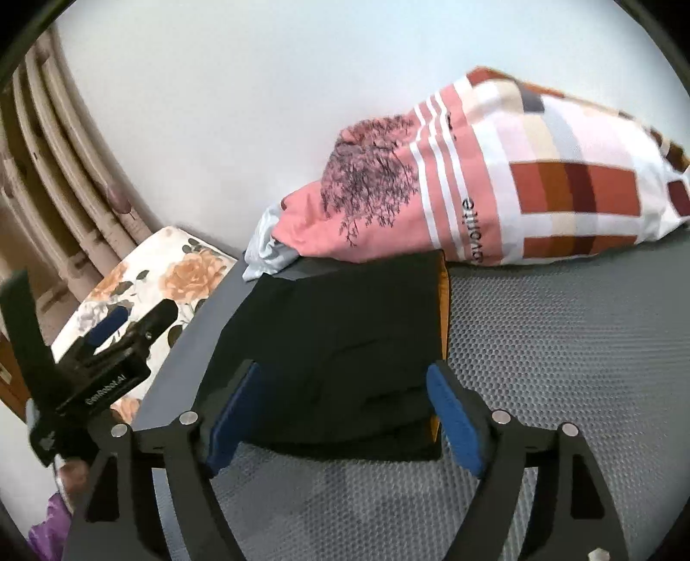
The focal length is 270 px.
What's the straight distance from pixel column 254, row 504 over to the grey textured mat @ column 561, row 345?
31.7 centimetres.
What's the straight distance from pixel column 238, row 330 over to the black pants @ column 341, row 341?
15.7 centimetres.
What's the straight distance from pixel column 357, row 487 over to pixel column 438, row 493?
6.5 centimetres.
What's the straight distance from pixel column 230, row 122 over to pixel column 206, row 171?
16.2 centimetres.
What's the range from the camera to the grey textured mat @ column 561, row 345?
17.0 centimetres.
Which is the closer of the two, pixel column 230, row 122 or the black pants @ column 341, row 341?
The black pants @ column 341, row 341.
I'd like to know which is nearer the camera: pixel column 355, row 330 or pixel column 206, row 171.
Pixel column 355, row 330.
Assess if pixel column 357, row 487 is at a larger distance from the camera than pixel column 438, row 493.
Yes.
